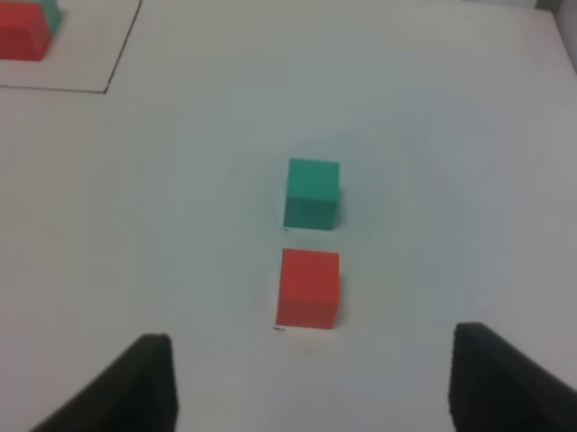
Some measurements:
**Question:** How much further along its pointing direction must the tool tip go to reach the level of the red block at column 309, row 272 in cm? Digits only.
**Answer:** 23.1

**Question:** L/R offset to the teal cube at column 311, row 204 from the tips in cm? Digits only. Count left as positive.
**Answer:** -1.6

**Question:** If I wanted my jaws lined up with the red block at column 309, row 272, how far would I slide sideways in cm? Digits only. Positive means left.
**Answer:** -1.2

**Question:** how far do I still have to push forward to be even with the teal cube at column 311, row 204
Use cm. Digits only.
**Answer:** 29.1

